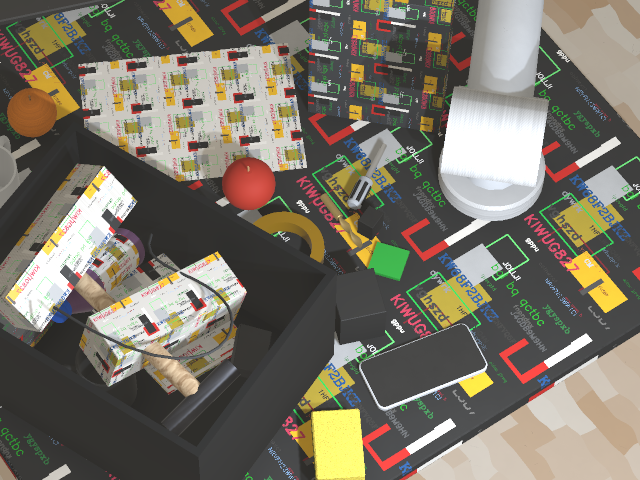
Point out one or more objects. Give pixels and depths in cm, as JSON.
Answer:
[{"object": "phone", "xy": [422, 366], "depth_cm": 310.4}, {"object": "tile", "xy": [388, 261], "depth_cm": 318.5}]

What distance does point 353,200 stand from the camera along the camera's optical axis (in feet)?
10.55

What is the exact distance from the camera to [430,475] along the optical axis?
3.74m

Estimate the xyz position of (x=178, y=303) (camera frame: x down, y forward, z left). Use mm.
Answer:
(79, 2945, 175)

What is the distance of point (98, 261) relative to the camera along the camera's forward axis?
302.7 cm

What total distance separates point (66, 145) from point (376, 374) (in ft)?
1.64

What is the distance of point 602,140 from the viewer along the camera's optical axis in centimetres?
329.4

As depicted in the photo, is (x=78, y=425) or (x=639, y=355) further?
(x=639, y=355)

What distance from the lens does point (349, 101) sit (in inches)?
128.69

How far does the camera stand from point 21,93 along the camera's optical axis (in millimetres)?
3250

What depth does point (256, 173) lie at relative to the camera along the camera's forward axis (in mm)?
3183

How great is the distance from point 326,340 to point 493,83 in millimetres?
392

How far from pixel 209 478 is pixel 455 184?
58.2 cm

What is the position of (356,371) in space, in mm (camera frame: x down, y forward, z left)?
(172, 3108, -48)

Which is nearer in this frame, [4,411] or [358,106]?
[4,411]

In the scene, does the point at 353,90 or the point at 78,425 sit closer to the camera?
the point at 78,425

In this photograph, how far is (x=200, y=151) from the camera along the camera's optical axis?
3276mm

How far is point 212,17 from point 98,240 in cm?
53.4
